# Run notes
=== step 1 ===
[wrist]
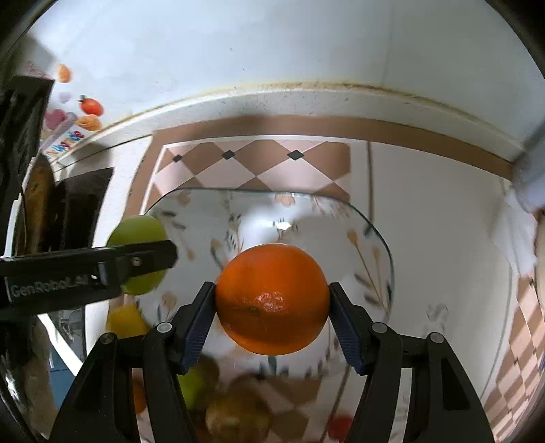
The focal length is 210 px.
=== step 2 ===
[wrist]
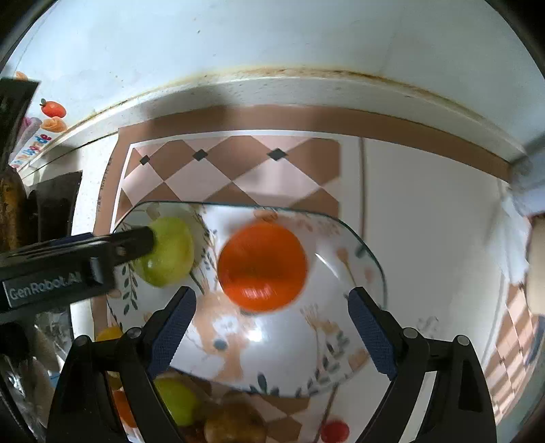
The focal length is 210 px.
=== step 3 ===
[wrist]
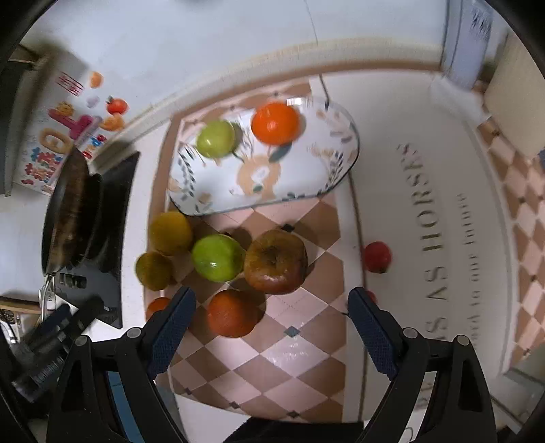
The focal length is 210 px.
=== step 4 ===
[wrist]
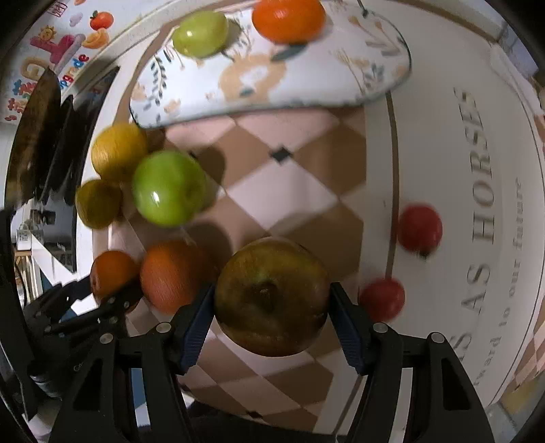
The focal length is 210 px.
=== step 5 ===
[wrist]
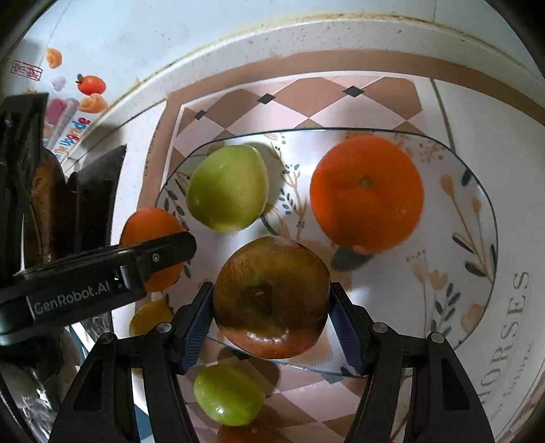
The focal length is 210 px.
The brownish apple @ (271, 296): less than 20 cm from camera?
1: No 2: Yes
2: Yes
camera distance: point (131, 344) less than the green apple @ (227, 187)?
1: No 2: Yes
2: Yes
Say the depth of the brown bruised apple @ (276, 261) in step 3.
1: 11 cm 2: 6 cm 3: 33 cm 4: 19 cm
4: 19 cm
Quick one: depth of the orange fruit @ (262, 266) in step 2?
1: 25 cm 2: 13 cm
2: 13 cm
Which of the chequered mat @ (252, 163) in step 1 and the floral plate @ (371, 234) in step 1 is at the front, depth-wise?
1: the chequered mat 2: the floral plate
2: the floral plate
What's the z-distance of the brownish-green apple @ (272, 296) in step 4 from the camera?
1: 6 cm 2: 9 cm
2: 9 cm
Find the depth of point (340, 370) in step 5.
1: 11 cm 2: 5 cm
1: 11 cm
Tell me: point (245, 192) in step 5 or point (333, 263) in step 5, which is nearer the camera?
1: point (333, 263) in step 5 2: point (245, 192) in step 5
2: point (245, 192) in step 5
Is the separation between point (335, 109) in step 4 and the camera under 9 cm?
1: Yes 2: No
2: No
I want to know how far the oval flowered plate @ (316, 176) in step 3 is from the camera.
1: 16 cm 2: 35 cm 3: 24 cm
3: 24 cm
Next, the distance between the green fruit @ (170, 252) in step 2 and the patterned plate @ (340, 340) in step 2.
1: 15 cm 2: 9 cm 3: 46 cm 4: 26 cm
1: 15 cm
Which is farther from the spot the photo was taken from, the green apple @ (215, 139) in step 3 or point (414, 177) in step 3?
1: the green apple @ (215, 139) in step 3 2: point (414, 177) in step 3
1: the green apple @ (215, 139) in step 3
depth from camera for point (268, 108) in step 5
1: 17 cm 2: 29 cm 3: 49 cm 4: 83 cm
1: 17 cm
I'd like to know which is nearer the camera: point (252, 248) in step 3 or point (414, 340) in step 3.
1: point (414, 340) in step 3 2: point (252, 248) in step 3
1: point (414, 340) in step 3
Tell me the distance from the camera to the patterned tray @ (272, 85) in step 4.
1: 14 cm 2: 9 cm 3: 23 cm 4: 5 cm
1: 14 cm
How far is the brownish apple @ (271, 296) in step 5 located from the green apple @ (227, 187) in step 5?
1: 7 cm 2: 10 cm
1: 7 cm
